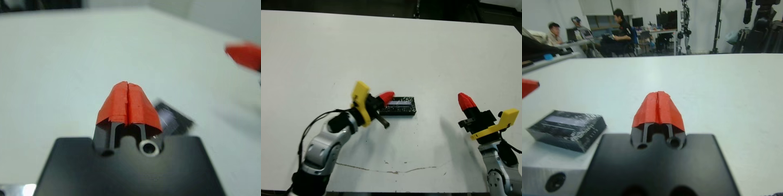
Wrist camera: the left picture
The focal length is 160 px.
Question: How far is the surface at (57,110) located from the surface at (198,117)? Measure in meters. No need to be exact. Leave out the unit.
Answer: 0.19

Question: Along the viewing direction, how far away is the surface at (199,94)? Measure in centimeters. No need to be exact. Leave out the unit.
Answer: 28

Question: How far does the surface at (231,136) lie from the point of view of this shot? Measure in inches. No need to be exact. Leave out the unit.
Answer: 8

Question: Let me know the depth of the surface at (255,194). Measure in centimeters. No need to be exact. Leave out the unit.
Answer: 16

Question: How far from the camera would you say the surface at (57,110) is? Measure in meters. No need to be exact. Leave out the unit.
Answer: 0.20

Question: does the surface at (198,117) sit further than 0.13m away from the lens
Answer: Yes.

